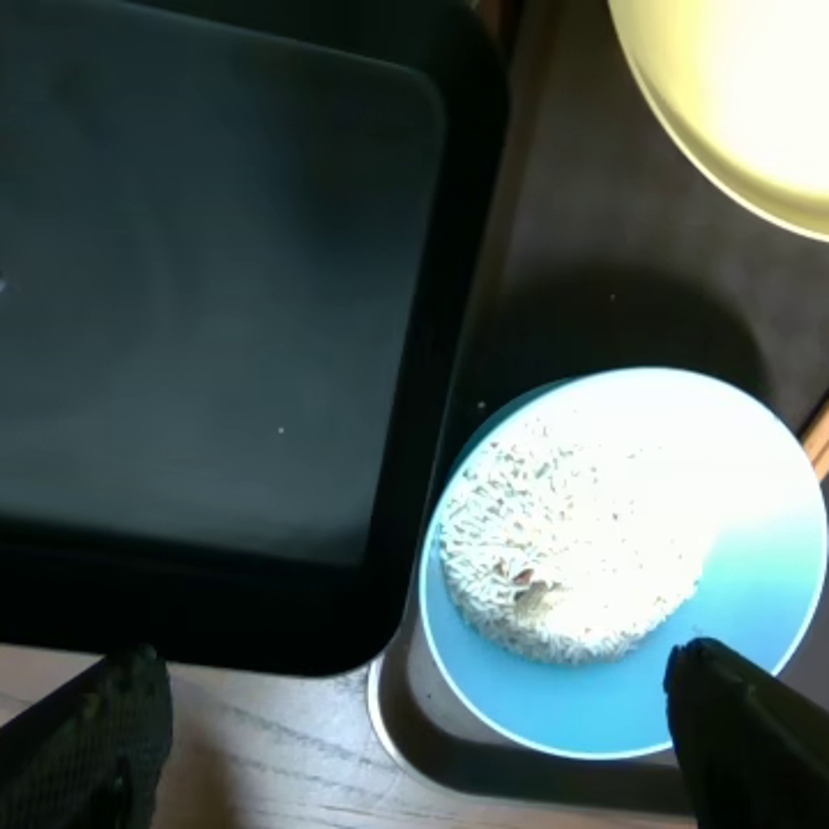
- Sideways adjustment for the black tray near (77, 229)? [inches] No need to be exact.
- 4 inches to the left
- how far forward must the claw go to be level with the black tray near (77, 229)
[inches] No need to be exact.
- 6 inches
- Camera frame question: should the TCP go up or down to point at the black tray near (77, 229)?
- up
